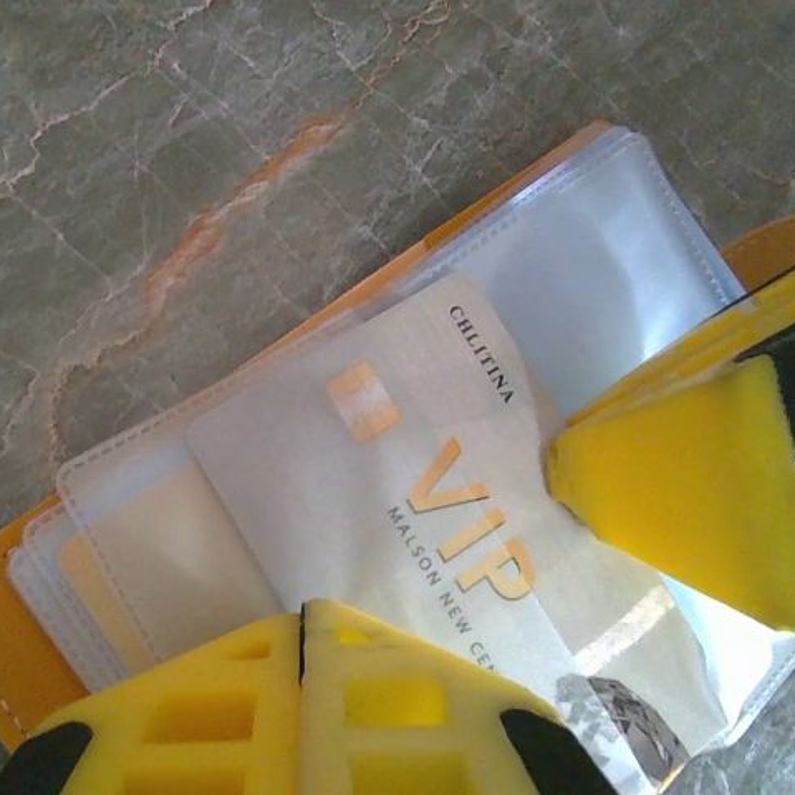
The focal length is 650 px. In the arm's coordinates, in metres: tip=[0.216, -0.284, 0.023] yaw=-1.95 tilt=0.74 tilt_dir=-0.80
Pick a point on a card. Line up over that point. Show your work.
Card: at (446, 481)
Spot straight below the gripper: (286, 628)
Offset right in the picture ≈ 0.022 m
Offset up in the picture ≈ 0.023 m
Picture right, in the arm's axes = (cos(yaw), sin(yaw)) = (cos(-1.95), sin(-1.95)) = (-0.370, -0.929)
Picture up, in the arm's axes = (-sin(yaw), cos(yaw)) = (0.929, -0.370)
Move = offset right × picture right + offset up × picture up = 0.022 × (-0.370, -0.929) + 0.023 × (0.929, -0.370) = (0.013, -0.029) m
Target = tip + move = (0.216, -0.284) + (0.013, -0.029) = (0.229, -0.313) m
Distance to move = √(0.013² + (-0.029)²) = 0.032 m
Lined up already (within 0.02 m)? 0.032 ≥ 0.02, so no
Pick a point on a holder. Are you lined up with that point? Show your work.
Holder: at (613, 282)
Spot straight below the gripper: (286, 628)
Offset right in the picture ≈ 0.065 m
Offset up in the picture ≈ 0.064 m
Picture right, in the arm's axes = (cos(yaw), sin(yaw)) = (cos(-1.95), sin(-1.95)) = (-0.370, -0.929)
Picture up, in the arm's axes = (-sin(yaw), cos(yaw)) = (0.929, -0.370)
Move = offset right × picture right + offset up × picture up = 0.065 × (-0.370, -0.929) + 0.064 × (0.929, -0.370) = (0.035, -0.084) m
Target = tip + move = (0.216, -0.284) + (0.035, -0.084) = (0.251, -0.368) m
Distance to move = √(0.035² + (-0.084)²) = 0.091 m
Lined up (within 0.02 m)? 0.091 ≥ 0.02, so no
